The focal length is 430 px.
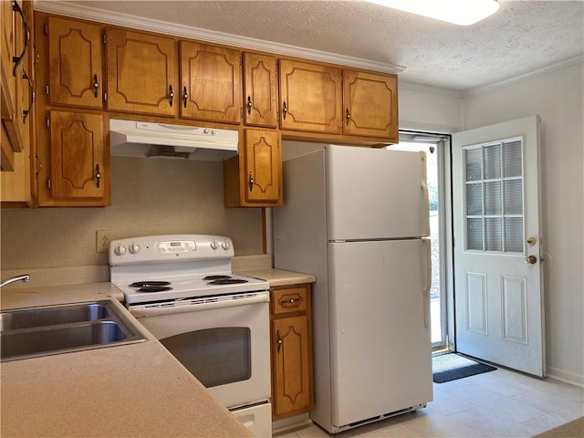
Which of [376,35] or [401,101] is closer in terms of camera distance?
[376,35]

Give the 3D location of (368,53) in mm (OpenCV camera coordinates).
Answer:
(510, -1108, 2895)

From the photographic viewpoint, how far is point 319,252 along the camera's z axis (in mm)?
2576

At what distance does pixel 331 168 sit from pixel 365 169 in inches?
9.3

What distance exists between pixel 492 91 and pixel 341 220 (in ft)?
7.16

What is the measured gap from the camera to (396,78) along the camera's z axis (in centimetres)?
316

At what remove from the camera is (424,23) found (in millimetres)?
2469

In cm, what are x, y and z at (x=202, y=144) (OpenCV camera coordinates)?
(-50, -41, 240)

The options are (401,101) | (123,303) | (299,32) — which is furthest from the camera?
(401,101)

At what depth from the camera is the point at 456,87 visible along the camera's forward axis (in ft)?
12.5

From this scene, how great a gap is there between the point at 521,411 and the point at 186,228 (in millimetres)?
2419

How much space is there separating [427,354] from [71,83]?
2594 mm

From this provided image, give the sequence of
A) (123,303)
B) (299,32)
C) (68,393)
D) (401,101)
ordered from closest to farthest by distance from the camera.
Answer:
(68,393) → (123,303) → (299,32) → (401,101)

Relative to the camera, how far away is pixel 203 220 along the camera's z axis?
9.41 feet

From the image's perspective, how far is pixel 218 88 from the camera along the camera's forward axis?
2541 millimetres

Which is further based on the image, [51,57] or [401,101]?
[401,101]

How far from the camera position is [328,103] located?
2865mm

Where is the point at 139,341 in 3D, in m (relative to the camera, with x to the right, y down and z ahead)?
(-0.43, 0.34, 1.21)

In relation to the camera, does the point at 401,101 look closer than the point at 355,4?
No

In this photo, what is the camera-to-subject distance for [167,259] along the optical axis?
2.60m

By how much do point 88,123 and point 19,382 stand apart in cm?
163

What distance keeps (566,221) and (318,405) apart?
2.24 m

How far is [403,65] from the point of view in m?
3.18
